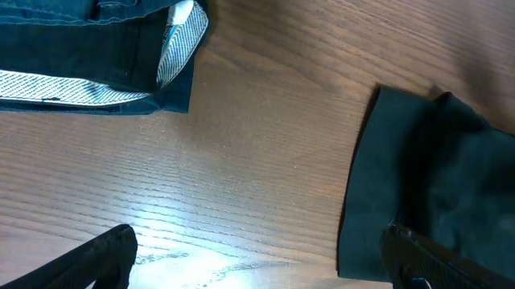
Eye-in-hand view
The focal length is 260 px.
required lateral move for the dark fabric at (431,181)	Right
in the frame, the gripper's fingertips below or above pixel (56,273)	Above
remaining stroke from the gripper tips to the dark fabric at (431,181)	17.5 cm
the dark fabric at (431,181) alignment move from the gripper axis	19.4 cm to the right and 9.3 cm down
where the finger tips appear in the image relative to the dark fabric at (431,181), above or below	Below
